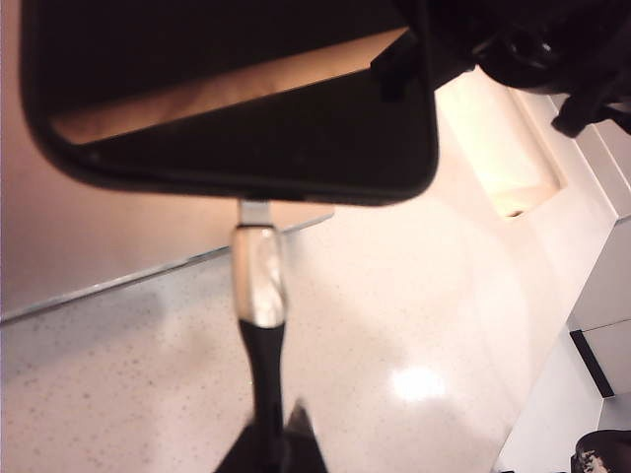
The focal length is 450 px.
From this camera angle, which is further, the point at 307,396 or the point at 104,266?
the point at 307,396

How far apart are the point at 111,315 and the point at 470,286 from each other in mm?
312

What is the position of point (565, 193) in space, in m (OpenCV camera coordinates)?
(0.417, -0.076, 0.777)

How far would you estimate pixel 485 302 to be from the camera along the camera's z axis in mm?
409

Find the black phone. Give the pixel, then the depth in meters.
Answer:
[237, 147], 0.077 meters

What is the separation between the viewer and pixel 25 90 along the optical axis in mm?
66

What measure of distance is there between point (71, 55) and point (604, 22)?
139 mm

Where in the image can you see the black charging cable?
(263,366)

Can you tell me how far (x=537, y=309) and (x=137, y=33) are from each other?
1.659ft

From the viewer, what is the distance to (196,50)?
77mm

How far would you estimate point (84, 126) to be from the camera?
0.067m

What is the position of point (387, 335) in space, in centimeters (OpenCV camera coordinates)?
(4.2, 6.4, 29.1)

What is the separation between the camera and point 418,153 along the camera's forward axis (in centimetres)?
9.6

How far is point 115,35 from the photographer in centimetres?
7.1

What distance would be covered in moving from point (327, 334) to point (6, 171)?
0.554 feet

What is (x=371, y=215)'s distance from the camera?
338mm

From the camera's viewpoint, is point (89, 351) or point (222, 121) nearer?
point (222, 121)

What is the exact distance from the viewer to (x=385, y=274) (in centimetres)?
31.8

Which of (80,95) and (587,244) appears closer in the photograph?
(80,95)
